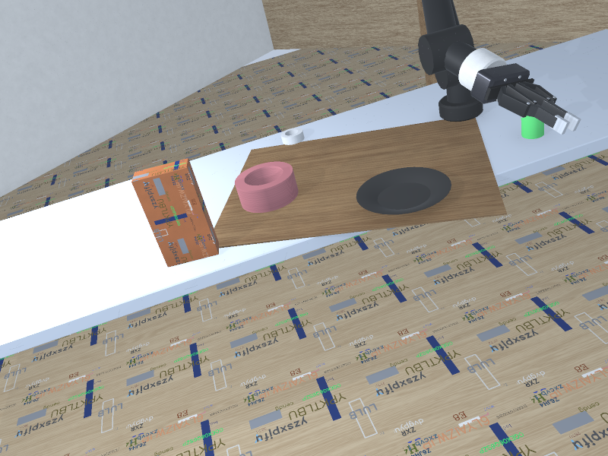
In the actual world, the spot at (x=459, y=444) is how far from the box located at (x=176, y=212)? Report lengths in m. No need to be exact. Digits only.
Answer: 1.1
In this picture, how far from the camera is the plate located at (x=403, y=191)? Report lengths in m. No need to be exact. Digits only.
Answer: 1.0
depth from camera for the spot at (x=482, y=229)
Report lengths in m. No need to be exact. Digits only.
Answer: 2.3
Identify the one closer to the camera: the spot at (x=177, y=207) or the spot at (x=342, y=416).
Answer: spot at (x=177, y=207)
